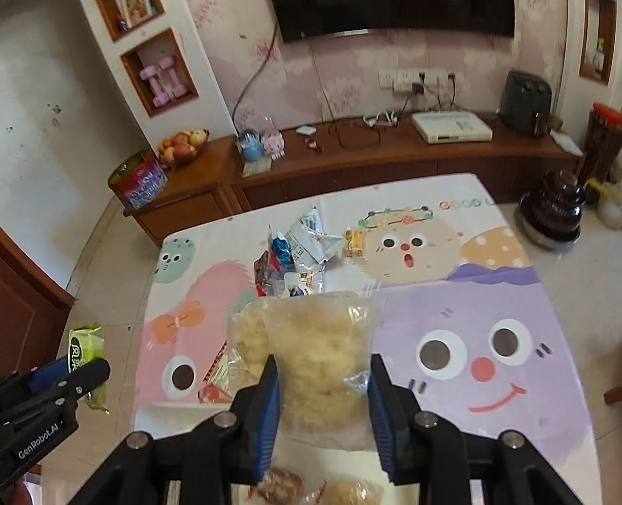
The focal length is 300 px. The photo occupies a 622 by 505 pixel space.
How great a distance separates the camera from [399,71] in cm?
119.7

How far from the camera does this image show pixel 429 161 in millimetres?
1138

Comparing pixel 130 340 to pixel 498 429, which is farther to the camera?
pixel 130 340

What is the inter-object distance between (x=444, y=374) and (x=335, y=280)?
20.5 cm

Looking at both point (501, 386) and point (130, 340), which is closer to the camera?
point (501, 386)

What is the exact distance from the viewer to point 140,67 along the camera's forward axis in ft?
3.481

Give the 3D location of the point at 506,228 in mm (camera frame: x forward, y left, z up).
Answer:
(429, -331, 49)

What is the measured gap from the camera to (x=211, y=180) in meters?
1.087

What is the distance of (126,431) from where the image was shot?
3.172 ft

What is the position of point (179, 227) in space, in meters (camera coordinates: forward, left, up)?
(1.250, 0.590, 0.125)

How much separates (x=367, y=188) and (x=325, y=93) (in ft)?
3.303

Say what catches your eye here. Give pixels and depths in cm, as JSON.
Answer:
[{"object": "green packet", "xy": [85, 346], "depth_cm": 16.8}]

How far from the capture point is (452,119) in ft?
3.895

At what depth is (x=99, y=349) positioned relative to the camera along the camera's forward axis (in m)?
0.177

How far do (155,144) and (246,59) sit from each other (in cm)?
62.5

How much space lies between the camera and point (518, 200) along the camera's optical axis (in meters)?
1.276

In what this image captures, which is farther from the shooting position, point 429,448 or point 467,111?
point 467,111

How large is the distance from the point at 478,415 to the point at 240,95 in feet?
4.974
